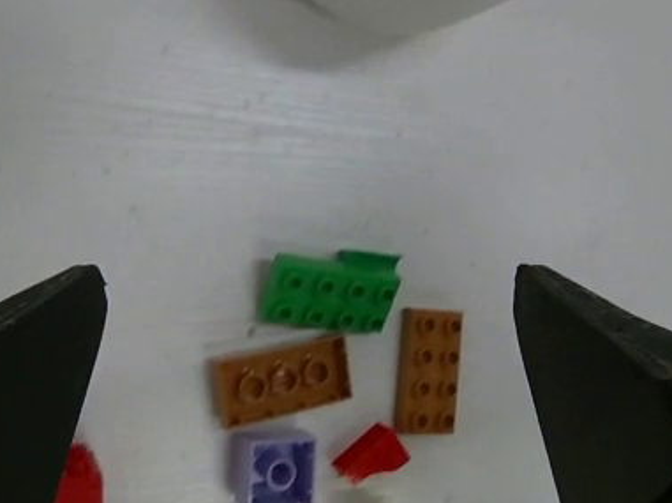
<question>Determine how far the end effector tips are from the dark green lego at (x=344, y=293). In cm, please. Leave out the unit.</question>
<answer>18.0</answer>
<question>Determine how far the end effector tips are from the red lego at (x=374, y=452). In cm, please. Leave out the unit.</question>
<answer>21.2</answer>
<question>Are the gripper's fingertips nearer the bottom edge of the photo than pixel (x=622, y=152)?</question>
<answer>yes</answer>
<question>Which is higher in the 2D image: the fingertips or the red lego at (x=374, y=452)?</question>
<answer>the fingertips</answer>
